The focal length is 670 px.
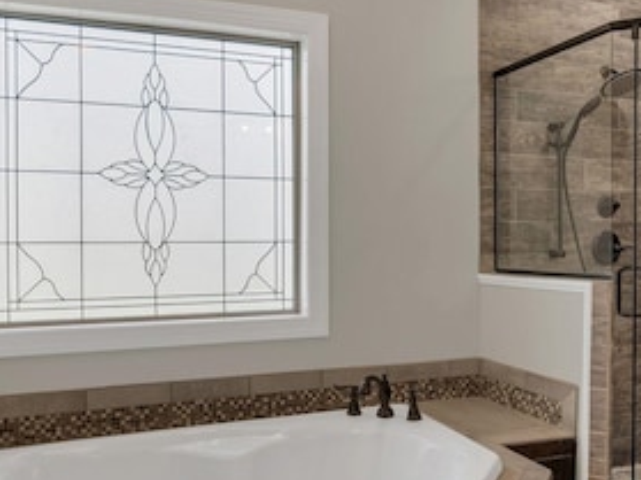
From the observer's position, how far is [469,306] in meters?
2.87

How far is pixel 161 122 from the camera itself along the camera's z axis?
258cm

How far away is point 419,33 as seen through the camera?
9.20 ft

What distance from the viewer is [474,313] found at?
114 inches

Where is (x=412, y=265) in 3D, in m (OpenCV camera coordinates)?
(0.39, 0.11, 2.78)

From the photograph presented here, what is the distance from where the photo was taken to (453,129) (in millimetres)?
2850

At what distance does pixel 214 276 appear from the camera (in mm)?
2636

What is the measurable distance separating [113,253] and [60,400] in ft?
1.79

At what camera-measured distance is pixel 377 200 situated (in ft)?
8.94

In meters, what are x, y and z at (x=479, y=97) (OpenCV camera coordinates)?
(0.70, -0.62, 2.92)

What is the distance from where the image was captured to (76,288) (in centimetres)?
247

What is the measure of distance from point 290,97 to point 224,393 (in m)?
1.18

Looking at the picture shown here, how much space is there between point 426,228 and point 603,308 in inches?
32.4

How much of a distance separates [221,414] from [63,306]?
2.25 ft

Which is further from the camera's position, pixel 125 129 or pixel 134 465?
pixel 125 129

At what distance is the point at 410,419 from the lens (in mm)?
2343

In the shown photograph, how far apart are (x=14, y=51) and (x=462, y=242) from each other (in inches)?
73.0

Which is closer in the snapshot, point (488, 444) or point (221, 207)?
point (488, 444)

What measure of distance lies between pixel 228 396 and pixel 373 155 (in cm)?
110

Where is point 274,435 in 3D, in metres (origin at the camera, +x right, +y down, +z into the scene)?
(-0.15, 0.65, 2.23)
